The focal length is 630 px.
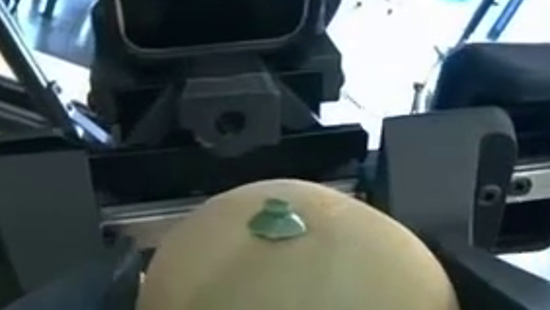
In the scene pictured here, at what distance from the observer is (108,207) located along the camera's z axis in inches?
5.58

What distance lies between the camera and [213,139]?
5.43 inches

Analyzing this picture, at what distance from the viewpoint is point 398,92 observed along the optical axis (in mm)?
3472

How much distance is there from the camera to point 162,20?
5.46 inches

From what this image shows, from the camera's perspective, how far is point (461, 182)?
129mm

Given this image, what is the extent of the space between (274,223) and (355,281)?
0.013 meters

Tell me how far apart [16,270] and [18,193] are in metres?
0.014

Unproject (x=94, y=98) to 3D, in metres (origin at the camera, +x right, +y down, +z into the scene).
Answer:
(-0.042, -0.013, 0.147)

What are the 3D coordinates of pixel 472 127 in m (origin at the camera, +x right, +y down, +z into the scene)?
(0.039, -0.005, 0.131)

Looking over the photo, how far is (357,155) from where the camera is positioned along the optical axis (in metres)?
0.150

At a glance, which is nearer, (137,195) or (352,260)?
(352,260)

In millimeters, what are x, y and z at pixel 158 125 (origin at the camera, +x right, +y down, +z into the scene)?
(-26, -7, 143)

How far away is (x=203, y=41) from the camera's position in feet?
0.474

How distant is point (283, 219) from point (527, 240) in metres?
0.115

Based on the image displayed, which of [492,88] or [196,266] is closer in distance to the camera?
[196,266]

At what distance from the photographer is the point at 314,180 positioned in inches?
5.91

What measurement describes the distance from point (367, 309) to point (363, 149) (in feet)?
0.246

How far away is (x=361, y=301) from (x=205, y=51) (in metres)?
0.083

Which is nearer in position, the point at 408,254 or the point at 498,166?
the point at 408,254

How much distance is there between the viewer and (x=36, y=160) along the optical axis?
0.117m

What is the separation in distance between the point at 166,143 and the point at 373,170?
0.157 feet
